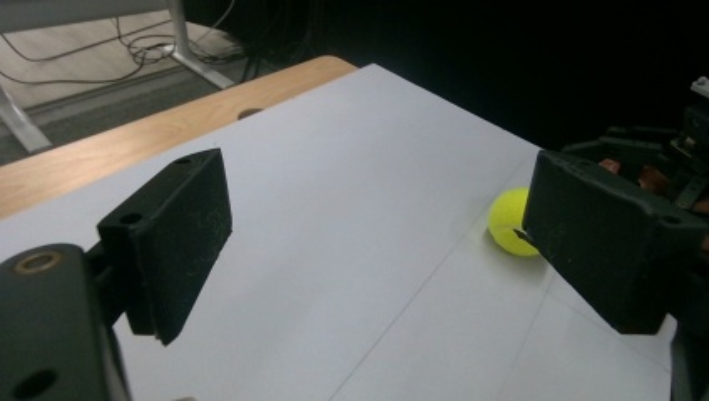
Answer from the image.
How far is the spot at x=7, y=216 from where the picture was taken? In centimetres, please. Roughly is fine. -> Looks like 33 cm.
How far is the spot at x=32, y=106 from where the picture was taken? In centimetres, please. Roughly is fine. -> Looks like 144 cm.
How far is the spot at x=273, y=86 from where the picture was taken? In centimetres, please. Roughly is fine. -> Looks like 58 cm.
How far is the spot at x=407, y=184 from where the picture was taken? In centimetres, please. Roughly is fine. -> Looks like 42 cm.
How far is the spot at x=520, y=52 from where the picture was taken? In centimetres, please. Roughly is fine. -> Looks like 102 cm.
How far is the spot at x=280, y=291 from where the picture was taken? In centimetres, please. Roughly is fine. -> Looks like 30 cm.
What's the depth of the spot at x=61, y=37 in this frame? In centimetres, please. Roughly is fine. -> 187 cm, roughly.
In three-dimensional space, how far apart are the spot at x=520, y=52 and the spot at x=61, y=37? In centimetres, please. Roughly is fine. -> Around 221 cm, point to point.
